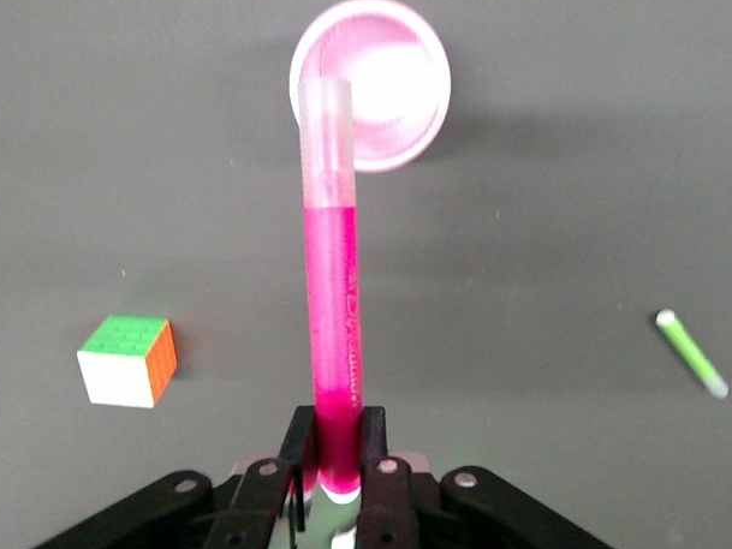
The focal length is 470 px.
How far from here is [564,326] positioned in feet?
1.478

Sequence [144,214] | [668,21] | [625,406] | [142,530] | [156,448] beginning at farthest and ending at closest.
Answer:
[156,448] → [625,406] → [144,214] → [668,21] → [142,530]

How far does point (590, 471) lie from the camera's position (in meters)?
0.554

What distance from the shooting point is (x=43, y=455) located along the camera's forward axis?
56.9 cm

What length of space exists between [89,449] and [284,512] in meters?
0.579

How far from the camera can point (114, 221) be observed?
410mm

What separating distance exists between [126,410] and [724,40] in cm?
64.7

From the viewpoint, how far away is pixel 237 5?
1.065ft

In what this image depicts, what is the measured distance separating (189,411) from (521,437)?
37.9 centimetres

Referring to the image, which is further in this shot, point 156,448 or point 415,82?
point 156,448

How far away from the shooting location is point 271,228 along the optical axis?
40.9cm

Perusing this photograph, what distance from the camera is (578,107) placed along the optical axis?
35.1 centimetres

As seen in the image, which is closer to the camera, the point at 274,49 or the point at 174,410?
the point at 274,49

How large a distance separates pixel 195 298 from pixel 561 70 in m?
0.369

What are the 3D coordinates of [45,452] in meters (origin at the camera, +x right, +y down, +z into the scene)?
(-0.392, 0.218, 0.567)

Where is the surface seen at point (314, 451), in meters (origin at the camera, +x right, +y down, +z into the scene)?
(-0.017, 0.057, 0.149)

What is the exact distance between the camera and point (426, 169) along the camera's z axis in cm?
37.9

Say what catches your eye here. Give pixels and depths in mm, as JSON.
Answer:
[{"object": "marker", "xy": [334, 285], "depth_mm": 140}]
